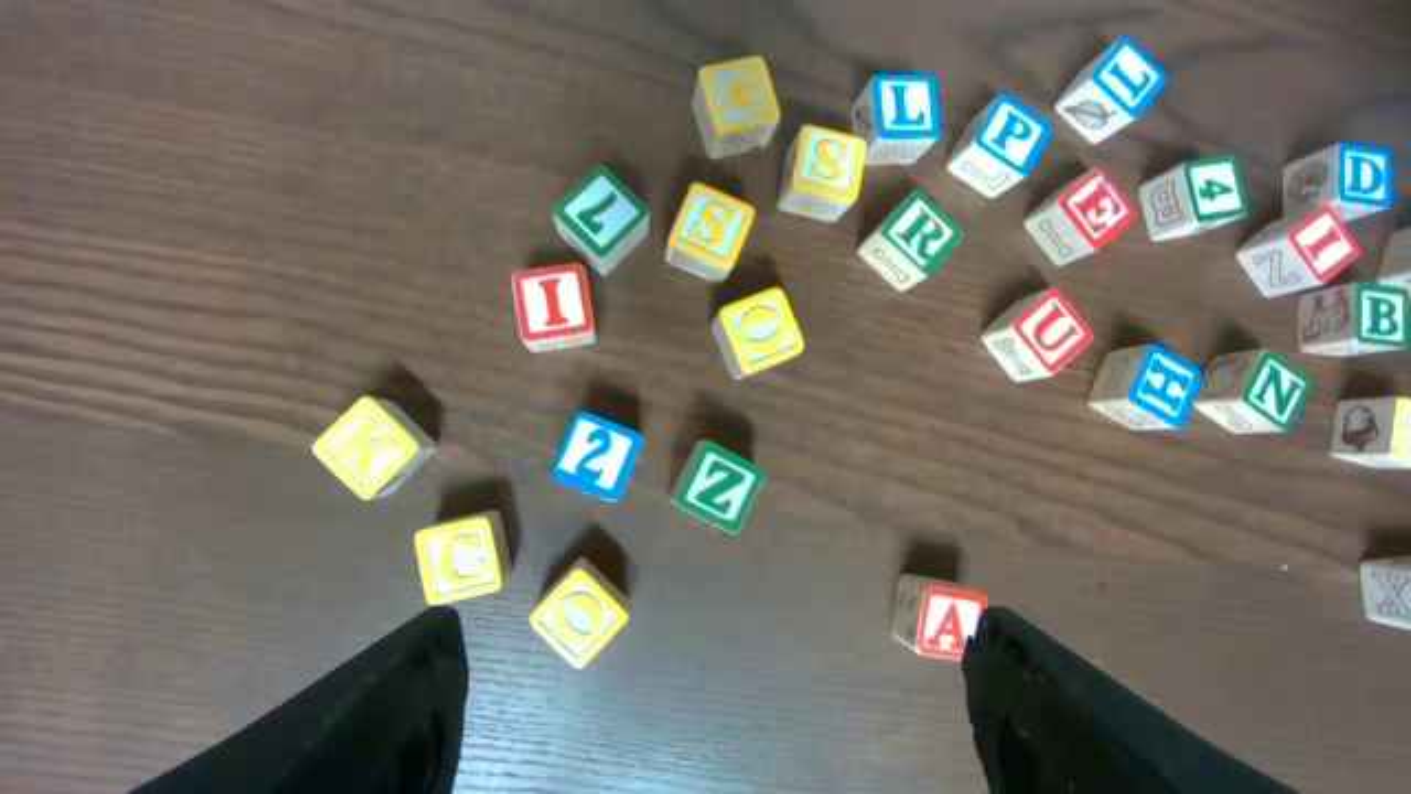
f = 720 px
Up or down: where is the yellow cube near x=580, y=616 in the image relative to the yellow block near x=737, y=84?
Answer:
down
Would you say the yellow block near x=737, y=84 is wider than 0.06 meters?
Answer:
no
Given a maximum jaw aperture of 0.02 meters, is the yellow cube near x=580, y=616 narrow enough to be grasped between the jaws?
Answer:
no
